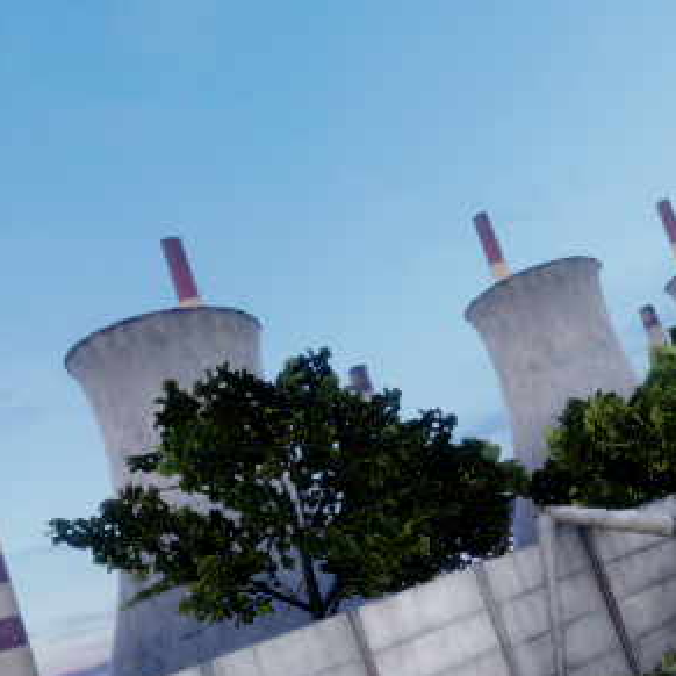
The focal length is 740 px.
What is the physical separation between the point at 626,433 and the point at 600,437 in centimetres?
78

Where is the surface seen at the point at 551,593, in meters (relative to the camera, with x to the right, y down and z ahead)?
(4.63, 5.56, 14.96)

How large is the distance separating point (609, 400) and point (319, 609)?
1018 cm

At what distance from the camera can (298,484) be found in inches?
672

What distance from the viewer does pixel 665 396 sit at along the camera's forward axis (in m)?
20.7

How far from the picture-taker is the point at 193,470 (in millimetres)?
16534

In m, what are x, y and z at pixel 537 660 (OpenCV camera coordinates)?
(4.26, 6.94, 14.60)

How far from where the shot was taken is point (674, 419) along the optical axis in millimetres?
19575

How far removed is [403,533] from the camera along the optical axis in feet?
57.8

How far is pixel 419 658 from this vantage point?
1411cm

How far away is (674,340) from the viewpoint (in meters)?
36.5

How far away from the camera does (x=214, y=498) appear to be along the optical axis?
17.3 m

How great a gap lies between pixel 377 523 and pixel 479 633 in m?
4.54

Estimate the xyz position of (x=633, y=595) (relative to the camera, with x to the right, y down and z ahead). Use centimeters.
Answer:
(684, 598, 1567)

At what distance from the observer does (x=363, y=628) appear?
46.4 feet
